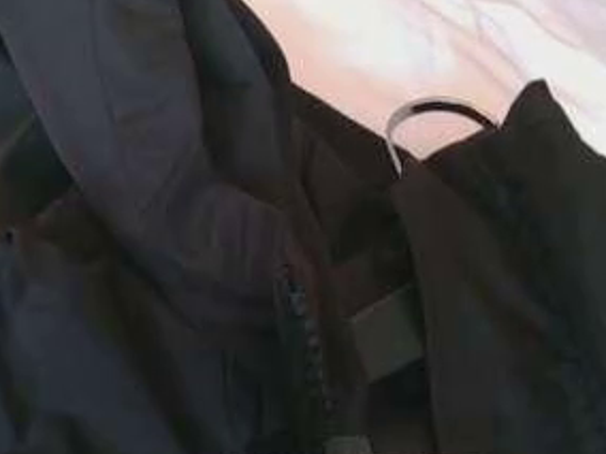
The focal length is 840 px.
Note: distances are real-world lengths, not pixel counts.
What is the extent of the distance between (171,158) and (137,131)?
14mm

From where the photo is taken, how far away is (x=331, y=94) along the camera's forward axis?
43.8 cm

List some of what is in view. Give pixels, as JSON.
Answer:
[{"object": "small metal ring", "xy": [434, 118]}]

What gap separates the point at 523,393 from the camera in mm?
271

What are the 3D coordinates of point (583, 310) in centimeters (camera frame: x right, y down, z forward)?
(9.5, 2.8, 28.8)

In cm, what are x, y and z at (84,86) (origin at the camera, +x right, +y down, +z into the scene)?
(-6.9, -4.4, 26.2)

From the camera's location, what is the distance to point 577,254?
11.86 inches

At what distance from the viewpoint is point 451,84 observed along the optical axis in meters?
0.493

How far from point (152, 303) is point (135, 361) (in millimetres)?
23

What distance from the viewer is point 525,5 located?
0.665 metres

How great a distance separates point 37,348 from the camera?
0.211 meters

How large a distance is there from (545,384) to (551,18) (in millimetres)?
451

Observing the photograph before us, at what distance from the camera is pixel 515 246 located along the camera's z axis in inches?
12.21

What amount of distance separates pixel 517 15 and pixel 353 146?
32.0 cm

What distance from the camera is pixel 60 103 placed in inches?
10.22
